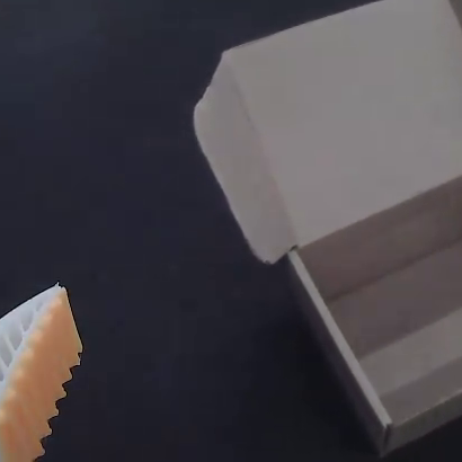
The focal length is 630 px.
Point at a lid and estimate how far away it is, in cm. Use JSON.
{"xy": [330, 118], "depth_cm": 37.7}
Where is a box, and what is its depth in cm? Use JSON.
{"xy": [361, 132], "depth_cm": 38.1}
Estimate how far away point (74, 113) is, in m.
0.578
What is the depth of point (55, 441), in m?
0.392
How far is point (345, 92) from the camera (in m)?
0.378
